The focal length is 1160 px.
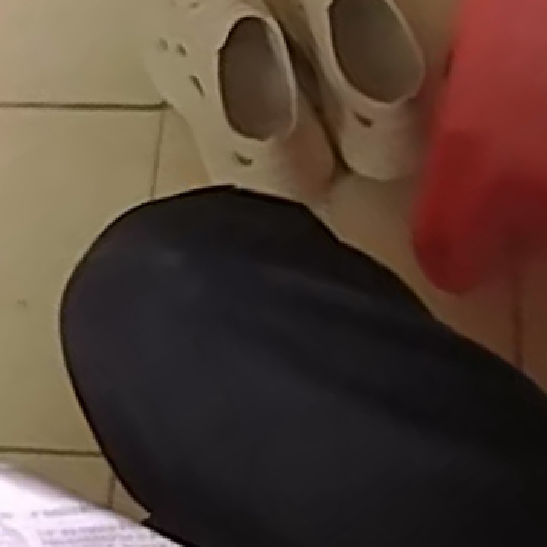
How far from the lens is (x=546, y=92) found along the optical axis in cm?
76.5

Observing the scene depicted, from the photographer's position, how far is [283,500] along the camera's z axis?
0.407 metres

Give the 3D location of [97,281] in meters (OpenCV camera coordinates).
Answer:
(-0.067, 0.003, 0.444)

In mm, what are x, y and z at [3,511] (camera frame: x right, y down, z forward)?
(-93, 82, 410)

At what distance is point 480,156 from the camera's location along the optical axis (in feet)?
2.674

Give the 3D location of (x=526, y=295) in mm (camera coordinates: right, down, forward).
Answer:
(190, 17, 871)

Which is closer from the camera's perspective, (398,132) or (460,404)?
(460,404)

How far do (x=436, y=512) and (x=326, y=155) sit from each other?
1.888ft

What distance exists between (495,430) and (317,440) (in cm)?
6.3

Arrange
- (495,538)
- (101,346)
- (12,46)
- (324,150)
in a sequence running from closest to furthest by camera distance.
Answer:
(495,538)
(101,346)
(324,150)
(12,46)

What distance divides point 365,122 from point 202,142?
0.467ft

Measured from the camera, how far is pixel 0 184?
3.311ft

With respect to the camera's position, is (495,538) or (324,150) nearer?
(495,538)

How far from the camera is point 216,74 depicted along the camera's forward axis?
0.941 m

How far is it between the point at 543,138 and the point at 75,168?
1.360 ft

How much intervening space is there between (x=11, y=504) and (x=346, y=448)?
0.385 feet

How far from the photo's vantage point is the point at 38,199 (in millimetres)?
998

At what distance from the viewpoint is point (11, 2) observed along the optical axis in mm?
1139

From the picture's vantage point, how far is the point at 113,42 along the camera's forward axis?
1.153 m

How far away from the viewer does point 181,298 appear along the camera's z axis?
0.423 metres

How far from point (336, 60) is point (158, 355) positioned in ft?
1.810

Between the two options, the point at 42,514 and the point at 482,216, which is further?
the point at 482,216

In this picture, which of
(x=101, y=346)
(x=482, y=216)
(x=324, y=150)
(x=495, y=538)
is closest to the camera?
(x=495, y=538)
